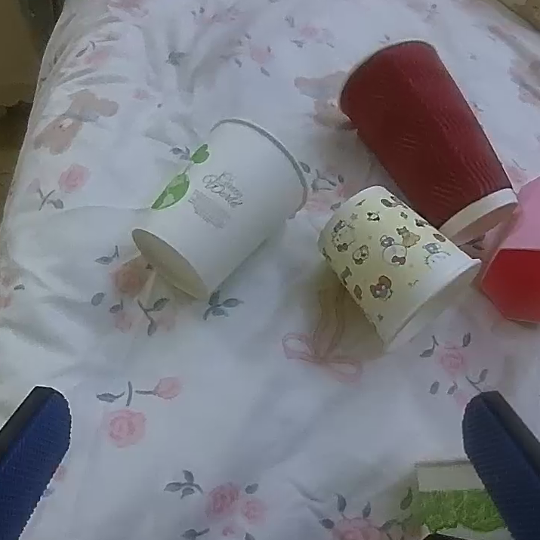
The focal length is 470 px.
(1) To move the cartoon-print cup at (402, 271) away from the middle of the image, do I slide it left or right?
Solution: Right
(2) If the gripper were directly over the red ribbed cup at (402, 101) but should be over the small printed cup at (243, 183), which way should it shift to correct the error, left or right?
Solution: Left
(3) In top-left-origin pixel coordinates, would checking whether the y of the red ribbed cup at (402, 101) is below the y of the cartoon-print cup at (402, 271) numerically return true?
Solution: Yes
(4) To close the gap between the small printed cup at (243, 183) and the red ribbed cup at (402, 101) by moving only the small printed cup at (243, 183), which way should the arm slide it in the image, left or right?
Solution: Right
